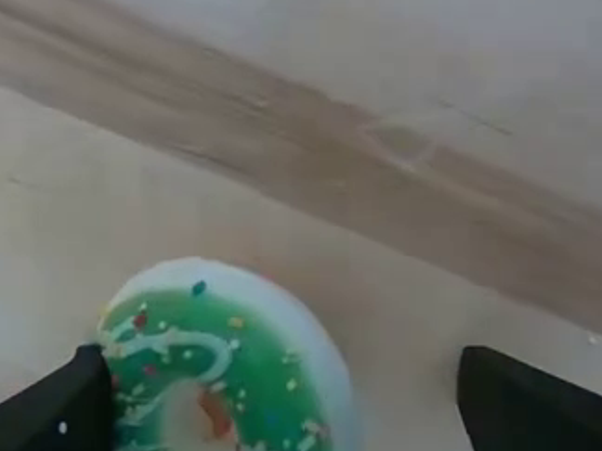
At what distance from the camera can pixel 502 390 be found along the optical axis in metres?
0.093

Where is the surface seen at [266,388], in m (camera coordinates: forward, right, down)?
(0.083, -0.005, 0.023)

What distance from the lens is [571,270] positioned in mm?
98

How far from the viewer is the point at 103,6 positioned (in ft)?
0.285

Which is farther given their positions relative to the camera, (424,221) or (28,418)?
(424,221)

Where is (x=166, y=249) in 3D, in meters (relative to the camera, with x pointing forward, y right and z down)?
(0.092, -0.021, 0.004)

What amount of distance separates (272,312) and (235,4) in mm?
45

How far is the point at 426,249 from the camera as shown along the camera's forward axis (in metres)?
0.096

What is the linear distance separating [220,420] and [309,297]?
23 millimetres

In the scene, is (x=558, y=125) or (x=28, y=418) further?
(x=558, y=125)

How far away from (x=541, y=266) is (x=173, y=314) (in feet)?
0.187

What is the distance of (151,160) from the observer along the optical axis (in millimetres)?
90

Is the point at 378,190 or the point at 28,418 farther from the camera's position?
the point at 378,190

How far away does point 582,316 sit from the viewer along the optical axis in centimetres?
9.9

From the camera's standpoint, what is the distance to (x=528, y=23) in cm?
9.3

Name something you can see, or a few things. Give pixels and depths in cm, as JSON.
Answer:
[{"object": "bench", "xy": [528, 97], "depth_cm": 9.4}]

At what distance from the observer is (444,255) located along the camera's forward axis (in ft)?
0.315

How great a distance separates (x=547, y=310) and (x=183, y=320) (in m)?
0.057
